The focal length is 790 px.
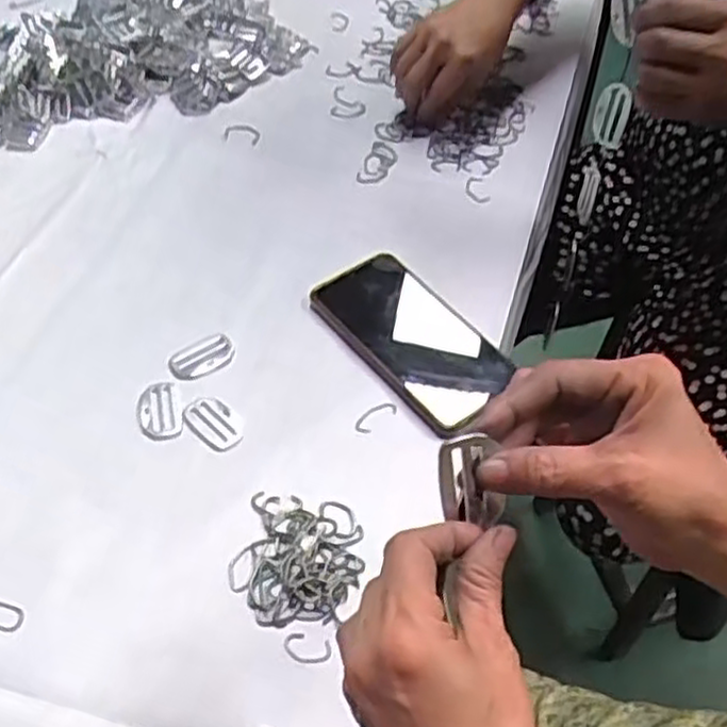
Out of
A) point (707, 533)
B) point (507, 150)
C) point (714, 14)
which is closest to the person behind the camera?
point (707, 533)

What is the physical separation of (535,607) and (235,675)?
0.861 meters

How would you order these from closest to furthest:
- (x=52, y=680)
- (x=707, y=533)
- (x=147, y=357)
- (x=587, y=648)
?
(x=707, y=533), (x=52, y=680), (x=147, y=357), (x=587, y=648)

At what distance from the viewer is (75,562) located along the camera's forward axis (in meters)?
0.489

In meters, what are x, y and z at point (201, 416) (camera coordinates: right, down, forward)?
(-0.112, 0.038, 0.557)

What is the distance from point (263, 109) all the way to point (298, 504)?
0.431m

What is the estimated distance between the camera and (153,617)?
463mm

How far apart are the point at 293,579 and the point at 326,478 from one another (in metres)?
0.073

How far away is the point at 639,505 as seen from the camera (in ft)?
0.965

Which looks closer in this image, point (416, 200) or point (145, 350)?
point (145, 350)

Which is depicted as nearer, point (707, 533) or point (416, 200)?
point (707, 533)

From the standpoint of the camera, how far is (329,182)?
0.732 meters

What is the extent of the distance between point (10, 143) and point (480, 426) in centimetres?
62.1

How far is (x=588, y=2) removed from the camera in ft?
2.915

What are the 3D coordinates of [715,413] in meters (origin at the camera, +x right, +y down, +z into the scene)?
(0.305, 0.043, 0.671)

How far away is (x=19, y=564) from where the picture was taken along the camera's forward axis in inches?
19.18

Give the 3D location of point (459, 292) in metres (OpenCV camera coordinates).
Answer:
(0.076, -0.055, 0.629)

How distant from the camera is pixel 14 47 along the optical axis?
812 mm

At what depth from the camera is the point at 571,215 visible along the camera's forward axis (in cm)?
84.7

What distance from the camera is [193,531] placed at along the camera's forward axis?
19.59 inches

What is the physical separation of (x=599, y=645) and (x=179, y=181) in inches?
37.58

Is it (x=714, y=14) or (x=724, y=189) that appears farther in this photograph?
(x=724, y=189)

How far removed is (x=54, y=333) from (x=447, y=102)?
0.416 metres
